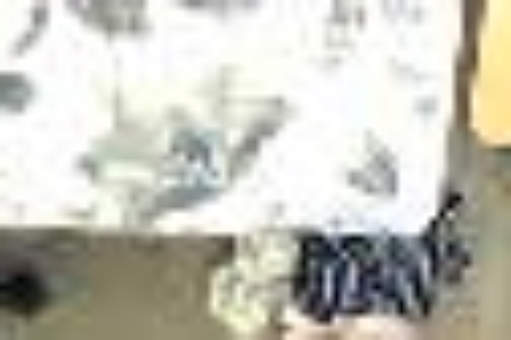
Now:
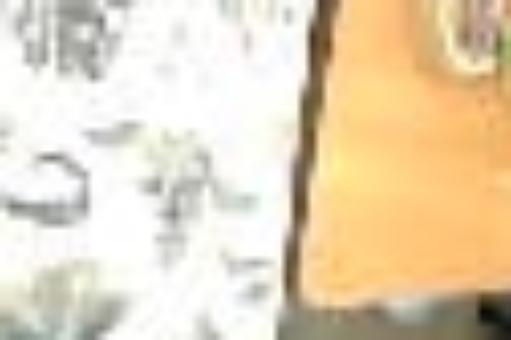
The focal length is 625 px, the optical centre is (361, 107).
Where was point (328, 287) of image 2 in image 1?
[505, 128]
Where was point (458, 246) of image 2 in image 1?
out of view
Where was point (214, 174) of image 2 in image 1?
out of view
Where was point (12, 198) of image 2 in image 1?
out of view
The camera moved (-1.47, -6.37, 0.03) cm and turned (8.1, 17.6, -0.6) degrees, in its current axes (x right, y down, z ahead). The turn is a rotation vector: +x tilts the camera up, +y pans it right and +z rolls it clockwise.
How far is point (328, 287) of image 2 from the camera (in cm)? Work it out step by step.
Same point in image 1: (505, 128)
Lens distortion: too large to triangulate
Depth ≈ 50.9 cm
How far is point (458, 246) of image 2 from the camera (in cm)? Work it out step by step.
Same point in image 1: out of view, so can't triangulate
Depth ≈ 63.8 cm
